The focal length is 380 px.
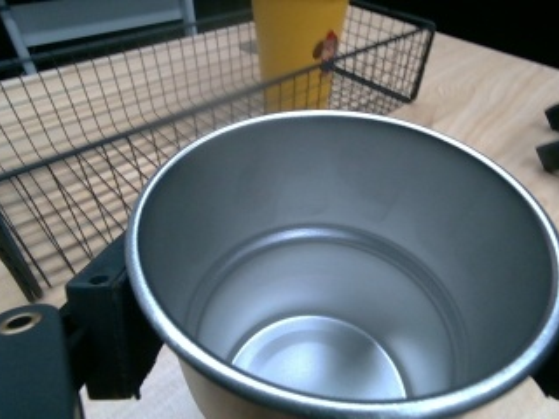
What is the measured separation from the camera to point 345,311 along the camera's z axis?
4.89 inches

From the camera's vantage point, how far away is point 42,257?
0.763 feet

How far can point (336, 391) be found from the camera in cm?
10.8

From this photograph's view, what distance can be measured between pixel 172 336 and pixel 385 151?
67 millimetres

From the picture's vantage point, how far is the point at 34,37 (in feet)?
4.97

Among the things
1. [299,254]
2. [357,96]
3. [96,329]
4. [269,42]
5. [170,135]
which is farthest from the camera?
[357,96]

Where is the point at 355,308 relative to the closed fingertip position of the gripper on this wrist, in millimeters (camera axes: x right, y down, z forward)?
(12, 24, 8)

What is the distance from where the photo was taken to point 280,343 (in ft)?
0.40

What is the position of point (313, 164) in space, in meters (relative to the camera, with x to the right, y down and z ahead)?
(0.009, -0.012, 0.098)

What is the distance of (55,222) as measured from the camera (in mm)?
255

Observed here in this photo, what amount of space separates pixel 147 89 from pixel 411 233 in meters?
0.37

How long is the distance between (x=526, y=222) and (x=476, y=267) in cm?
1.6

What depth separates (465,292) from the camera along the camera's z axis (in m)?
0.09

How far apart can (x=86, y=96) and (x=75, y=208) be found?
165mm

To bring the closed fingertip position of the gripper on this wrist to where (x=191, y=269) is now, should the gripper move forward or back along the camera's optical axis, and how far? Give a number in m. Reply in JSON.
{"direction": "back", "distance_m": 0.024}

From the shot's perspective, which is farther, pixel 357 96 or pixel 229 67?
pixel 229 67

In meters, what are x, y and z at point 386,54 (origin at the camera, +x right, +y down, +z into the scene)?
(0.141, -0.202, 0.492)

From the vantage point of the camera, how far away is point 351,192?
101mm

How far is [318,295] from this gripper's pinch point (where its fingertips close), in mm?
23

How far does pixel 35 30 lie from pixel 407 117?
169.3 cm

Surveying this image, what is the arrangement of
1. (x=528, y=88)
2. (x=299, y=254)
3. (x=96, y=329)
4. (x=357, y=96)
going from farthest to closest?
(x=528, y=88)
(x=357, y=96)
(x=299, y=254)
(x=96, y=329)

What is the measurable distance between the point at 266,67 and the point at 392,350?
0.873 ft

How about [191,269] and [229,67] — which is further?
[229,67]

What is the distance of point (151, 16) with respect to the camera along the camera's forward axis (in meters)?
1.75

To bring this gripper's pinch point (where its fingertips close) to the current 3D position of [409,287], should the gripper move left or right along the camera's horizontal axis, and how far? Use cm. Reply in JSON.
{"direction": "right", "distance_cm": 2.3}

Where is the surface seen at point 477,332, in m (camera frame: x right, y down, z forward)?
(0.043, 0.027, 0.081)

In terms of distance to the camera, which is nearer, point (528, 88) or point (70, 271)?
point (70, 271)
